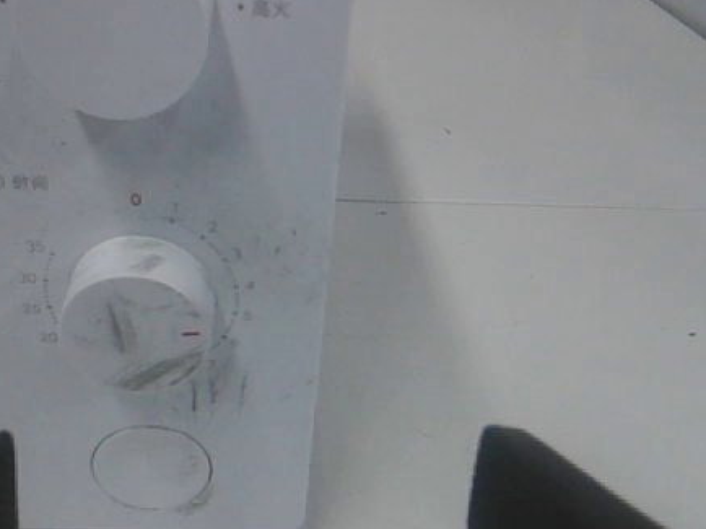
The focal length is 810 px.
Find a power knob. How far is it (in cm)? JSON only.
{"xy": [108, 7], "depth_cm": 15.1}
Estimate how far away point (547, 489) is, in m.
0.097
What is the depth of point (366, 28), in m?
0.746
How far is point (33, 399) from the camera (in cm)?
22.6
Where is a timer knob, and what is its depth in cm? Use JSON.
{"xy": [134, 311], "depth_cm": 18.9}
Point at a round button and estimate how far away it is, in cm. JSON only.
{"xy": [150, 467], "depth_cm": 24.0}
